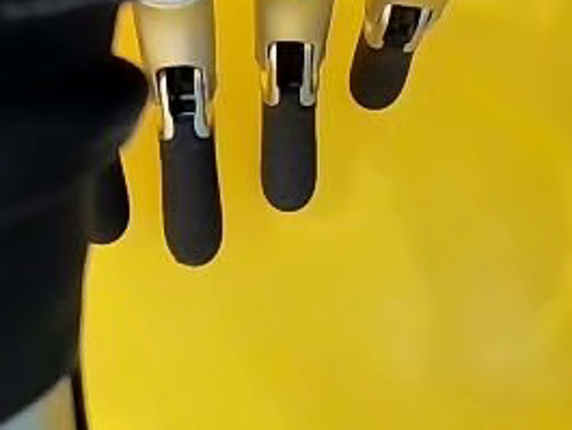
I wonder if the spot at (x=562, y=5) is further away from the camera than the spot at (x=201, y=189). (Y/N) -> Y
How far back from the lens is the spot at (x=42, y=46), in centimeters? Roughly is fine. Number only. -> 5
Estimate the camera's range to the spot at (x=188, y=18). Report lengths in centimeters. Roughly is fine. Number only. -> 12
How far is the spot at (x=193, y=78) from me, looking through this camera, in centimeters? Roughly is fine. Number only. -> 13
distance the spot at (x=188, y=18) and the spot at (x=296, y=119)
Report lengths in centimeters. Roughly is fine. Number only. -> 4
